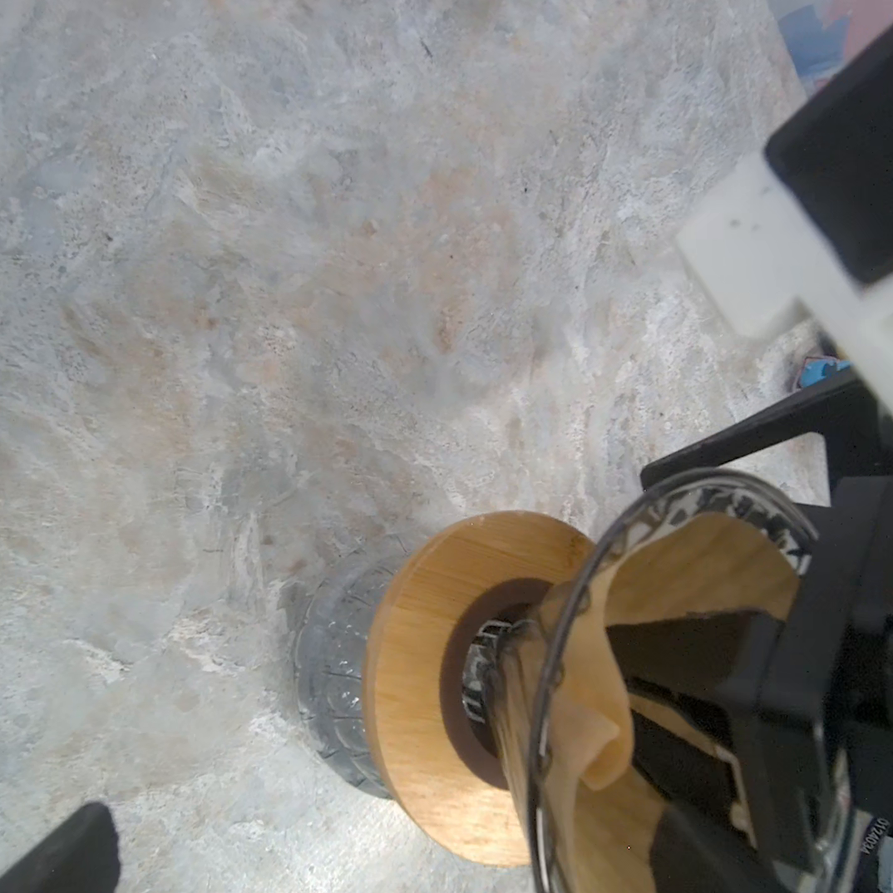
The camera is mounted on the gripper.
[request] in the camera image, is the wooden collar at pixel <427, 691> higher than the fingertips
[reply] yes
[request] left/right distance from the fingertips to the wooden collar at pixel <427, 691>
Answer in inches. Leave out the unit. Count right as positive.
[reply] +0.5
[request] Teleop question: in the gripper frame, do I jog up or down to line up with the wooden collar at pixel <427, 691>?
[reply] down
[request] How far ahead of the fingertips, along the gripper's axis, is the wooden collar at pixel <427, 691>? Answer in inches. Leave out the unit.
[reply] 2.4
